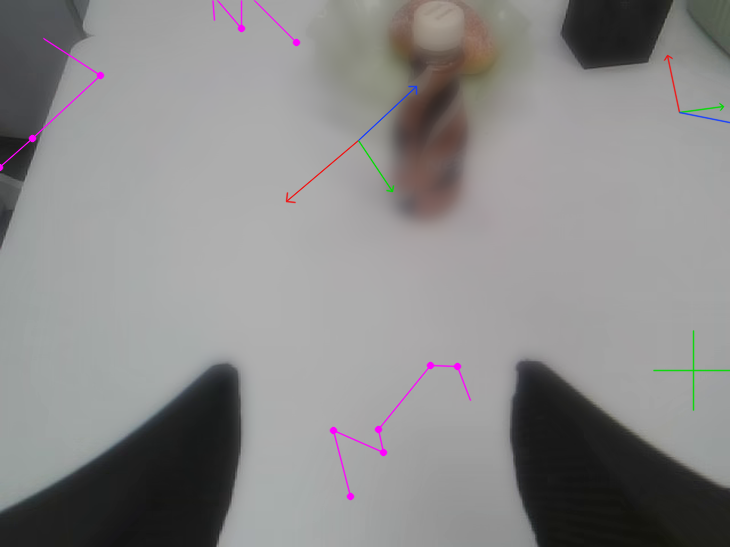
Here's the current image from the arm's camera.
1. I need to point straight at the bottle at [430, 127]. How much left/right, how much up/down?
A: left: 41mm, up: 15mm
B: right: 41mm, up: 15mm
B
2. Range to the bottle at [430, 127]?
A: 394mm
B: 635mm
A
